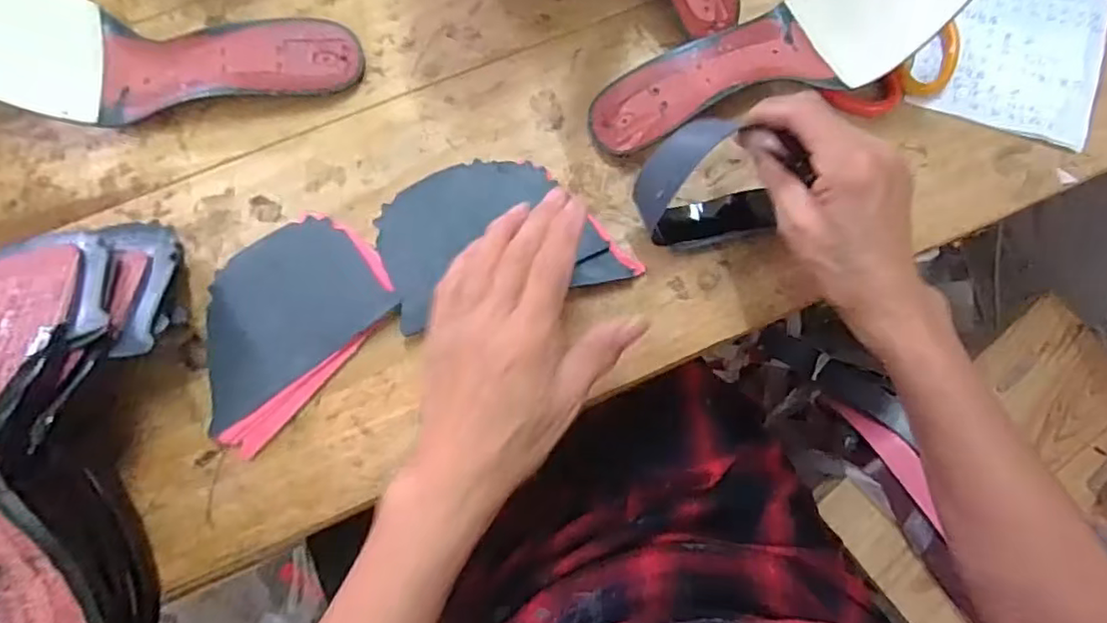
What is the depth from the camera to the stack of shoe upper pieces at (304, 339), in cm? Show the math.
Edges: (379, 256), (209, 434)
Physical size parallel to the image plane ≈ 15.2 cm
Apparent size = √((379 − 209)² + (434 − 256)²) = 246 px
Focal length ≈ 630 px
Distance = focal length × physical size / apparent size = 630 × 15.2 / 246 = 38.9 cm
